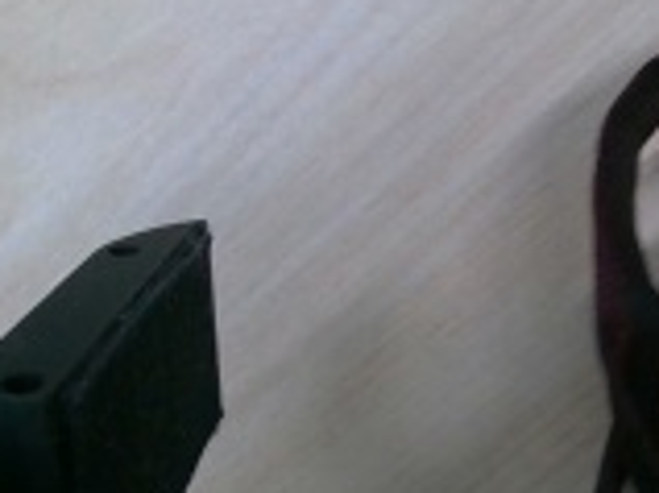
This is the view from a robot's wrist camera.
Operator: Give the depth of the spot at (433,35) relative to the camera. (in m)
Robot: ~0.126 m
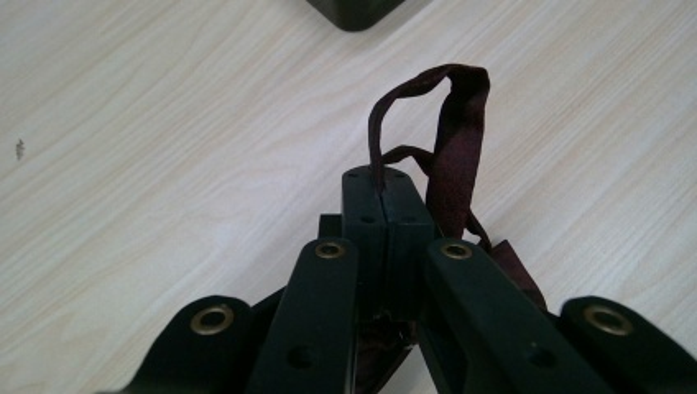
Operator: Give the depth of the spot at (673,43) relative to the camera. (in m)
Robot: ~0.209 m
